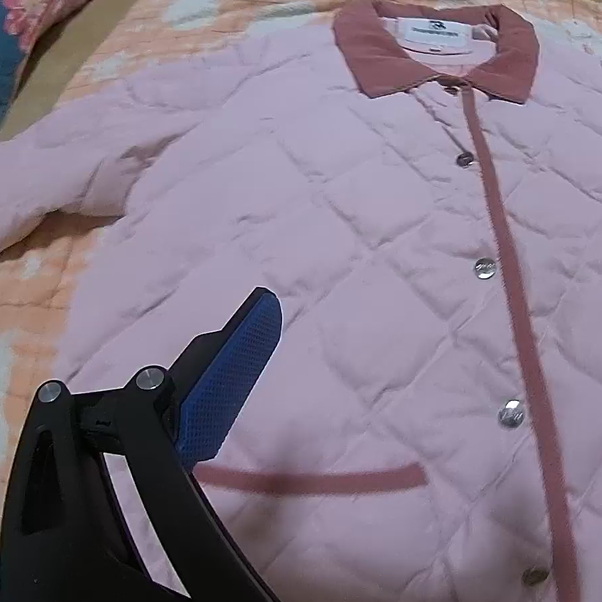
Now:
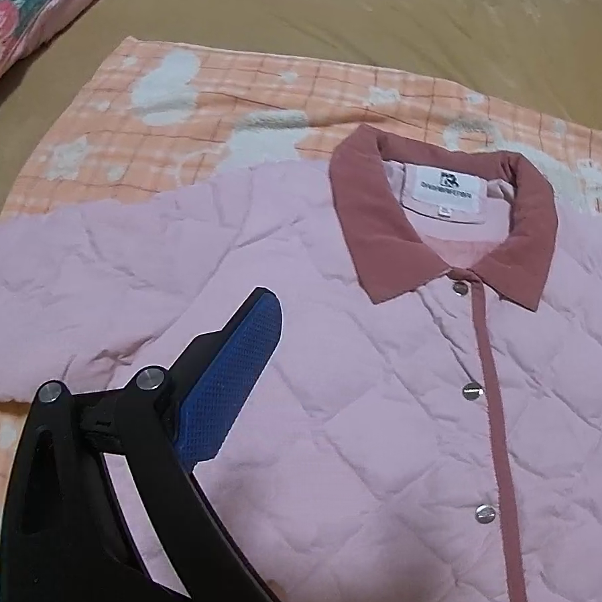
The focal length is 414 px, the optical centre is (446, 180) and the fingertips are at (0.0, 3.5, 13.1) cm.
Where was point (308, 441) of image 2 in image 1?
[306, 201]
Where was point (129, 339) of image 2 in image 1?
[157, 137]
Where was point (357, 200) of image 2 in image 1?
[355, 34]
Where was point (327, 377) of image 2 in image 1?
[327, 153]
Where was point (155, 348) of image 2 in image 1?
[179, 146]
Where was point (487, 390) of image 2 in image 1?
[480, 161]
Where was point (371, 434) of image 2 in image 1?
[366, 190]
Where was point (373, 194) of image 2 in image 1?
[368, 29]
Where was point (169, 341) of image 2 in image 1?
[191, 139]
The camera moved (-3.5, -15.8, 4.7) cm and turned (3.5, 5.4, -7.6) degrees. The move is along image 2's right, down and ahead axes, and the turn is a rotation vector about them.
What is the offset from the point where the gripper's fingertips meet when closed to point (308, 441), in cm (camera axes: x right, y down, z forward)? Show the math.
Same point in image 1: (306, 201)
Lens distortion: too large to triangulate
Depth ≈ 22.0 cm
Right of the camera ≈ -9.0 cm
Down from the camera ≈ 17.1 cm
Offset = (right, down, depth) − fingertips = (-9.0, 17.1, 22.0) − (0.0, 3.5, 13.1) = (-9.0, 13.6, 8.9) cm
Between the fingers? no
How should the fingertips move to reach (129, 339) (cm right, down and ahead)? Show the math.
Same point in image 1: (157, 137)
Lens distortion: too large to triangulate
Depth ≈ 20.5 cm
Right of the camera ≈ -21.7 cm
Down from the camera ≈ 10.9 cm
Offset = (right, down, depth) − fingertips = (-21.7, 10.9, 20.5) − (0.0, 3.5, 13.1) = (-21.7, 7.4, 7.4) cm
Between the fingers? no
